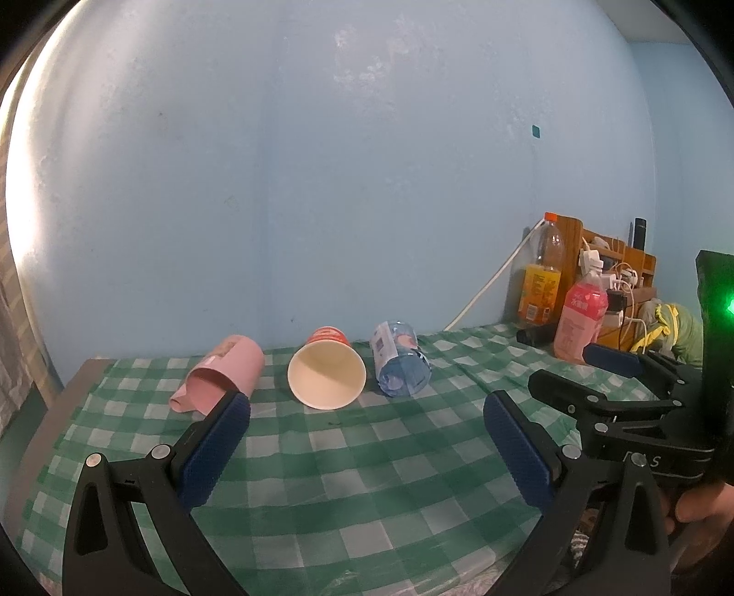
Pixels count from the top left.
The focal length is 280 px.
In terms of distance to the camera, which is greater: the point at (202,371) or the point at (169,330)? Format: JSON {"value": "point at (169,330)"}
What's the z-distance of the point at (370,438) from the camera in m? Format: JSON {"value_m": 0.278}
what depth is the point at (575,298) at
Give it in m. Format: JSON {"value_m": 0.401}
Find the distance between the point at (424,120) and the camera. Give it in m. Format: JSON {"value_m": 0.398}
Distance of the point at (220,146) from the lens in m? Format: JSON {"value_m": 0.315}
